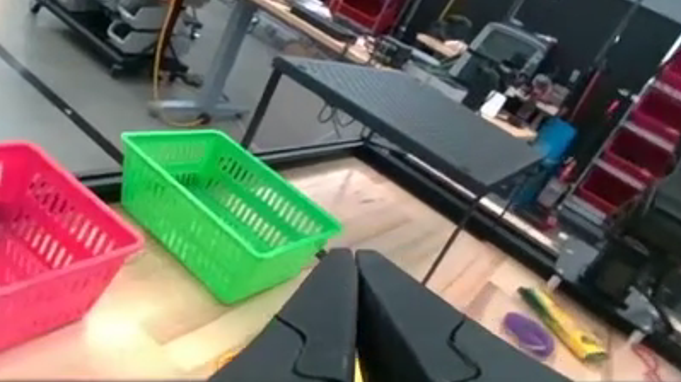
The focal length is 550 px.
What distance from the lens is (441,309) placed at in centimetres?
7.8

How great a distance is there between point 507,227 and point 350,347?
2.437ft

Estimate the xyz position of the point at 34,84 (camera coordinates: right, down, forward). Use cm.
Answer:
(-136.8, -47.7, 237.0)

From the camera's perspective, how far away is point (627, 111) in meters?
4.062

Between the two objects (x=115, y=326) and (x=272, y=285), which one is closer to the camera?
(x=115, y=326)

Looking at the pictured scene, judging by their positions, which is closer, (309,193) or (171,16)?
(309,193)

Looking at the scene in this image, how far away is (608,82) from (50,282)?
448.5cm

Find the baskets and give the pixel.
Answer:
(250, 244)

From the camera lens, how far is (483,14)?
451.9cm

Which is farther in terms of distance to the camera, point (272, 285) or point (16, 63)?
point (16, 63)

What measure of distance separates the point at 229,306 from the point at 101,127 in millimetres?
2195

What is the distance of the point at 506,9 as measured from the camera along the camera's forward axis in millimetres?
4438

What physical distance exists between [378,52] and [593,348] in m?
2.169

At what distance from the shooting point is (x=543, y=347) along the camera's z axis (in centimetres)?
54.4

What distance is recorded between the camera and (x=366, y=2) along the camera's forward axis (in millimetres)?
4742

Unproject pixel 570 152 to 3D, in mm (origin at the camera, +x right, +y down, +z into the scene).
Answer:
(1723, -289, 4259)

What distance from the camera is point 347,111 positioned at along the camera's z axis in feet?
1.530

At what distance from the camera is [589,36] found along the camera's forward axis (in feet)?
13.798
